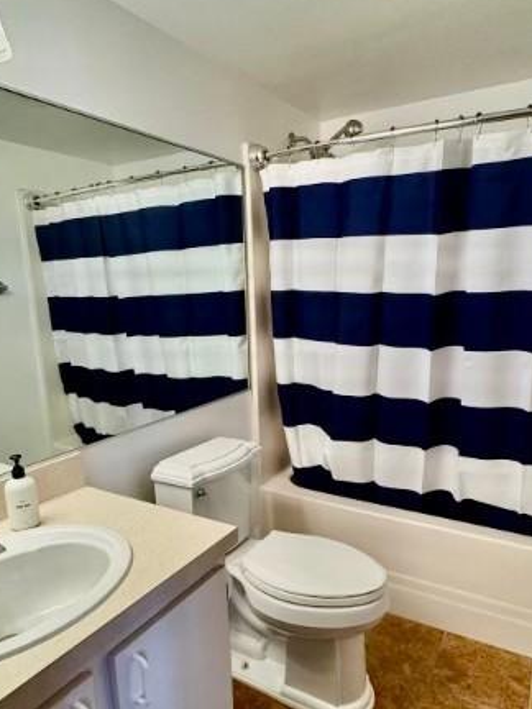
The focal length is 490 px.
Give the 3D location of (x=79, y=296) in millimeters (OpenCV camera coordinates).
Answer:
(-555, -164, 1484)

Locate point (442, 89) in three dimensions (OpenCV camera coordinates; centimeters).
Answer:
(75, -112, 222)

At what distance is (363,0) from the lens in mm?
1544

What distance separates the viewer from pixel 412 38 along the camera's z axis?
176 cm

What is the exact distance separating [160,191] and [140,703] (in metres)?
1.53

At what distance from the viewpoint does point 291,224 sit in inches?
83.6

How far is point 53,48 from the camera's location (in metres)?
1.35

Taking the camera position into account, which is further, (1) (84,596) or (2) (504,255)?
(2) (504,255)

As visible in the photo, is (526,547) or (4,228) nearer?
(4,228)

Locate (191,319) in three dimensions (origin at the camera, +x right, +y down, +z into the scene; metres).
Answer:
(-0.29, -0.13, 1.94)

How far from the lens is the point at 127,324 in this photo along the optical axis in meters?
1.67

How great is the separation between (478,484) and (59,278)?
5.30 feet

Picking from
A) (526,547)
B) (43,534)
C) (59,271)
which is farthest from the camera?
(526,547)

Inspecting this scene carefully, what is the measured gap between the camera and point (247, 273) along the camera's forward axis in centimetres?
216

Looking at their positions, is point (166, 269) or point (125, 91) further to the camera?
point (166, 269)

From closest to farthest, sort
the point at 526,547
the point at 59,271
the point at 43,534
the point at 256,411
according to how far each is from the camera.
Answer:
the point at 43,534 → the point at 59,271 → the point at 526,547 → the point at 256,411

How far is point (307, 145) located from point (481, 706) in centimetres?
218

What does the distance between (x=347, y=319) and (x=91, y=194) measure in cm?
104

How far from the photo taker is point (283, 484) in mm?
2280

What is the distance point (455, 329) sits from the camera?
1.87 meters

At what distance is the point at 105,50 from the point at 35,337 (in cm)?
86

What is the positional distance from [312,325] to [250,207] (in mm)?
572

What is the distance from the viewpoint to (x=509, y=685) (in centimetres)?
157
